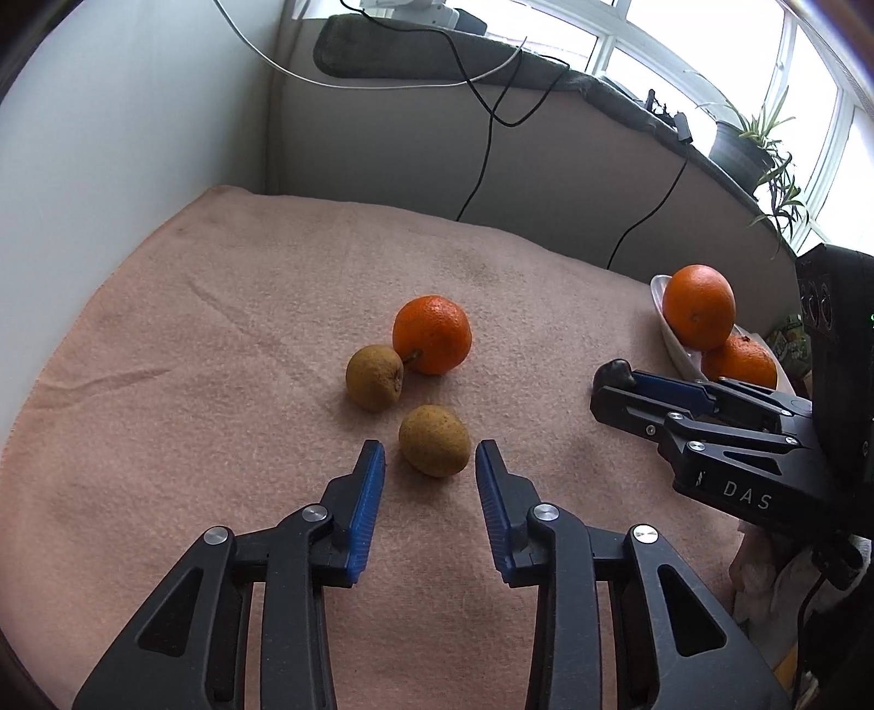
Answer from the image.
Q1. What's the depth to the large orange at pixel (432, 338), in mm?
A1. ~146 millimetres

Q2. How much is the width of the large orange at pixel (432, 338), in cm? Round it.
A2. ~4 centimetres

